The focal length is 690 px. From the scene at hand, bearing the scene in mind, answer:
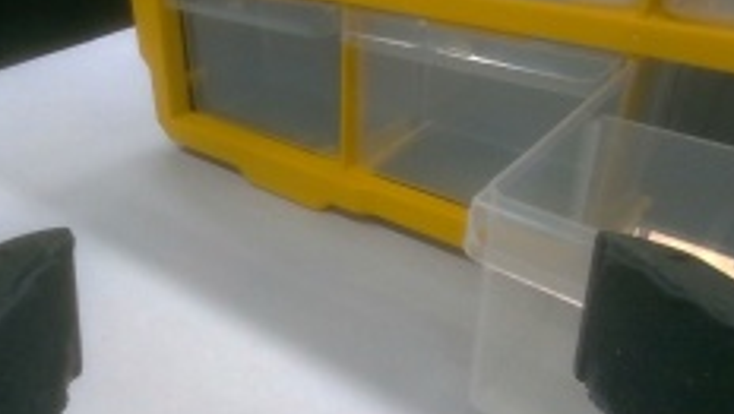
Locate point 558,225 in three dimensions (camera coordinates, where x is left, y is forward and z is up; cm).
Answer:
(-4.2, 16.2, -0.4)

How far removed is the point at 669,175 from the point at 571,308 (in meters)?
0.068

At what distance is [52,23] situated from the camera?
0.575 metres

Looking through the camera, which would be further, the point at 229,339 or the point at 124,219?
the point at 124,219

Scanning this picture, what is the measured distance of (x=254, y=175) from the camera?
0.376m

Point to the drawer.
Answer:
(700, 222)

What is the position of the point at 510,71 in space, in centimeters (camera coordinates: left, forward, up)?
(-5.2, 26.7, 5.0)

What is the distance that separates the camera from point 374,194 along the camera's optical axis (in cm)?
33.6

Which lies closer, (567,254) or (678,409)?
(678,409)

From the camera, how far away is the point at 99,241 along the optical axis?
32.9 centimetres

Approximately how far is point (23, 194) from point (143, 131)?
9.7cm

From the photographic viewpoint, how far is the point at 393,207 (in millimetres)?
333

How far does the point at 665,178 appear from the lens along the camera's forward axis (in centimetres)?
22.2

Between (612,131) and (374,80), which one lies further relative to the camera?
(374,80)

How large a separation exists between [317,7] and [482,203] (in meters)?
0.172

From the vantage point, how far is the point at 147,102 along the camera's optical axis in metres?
0.476

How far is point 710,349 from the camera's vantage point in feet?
0.256

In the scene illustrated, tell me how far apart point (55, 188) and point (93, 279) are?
96 millimetres
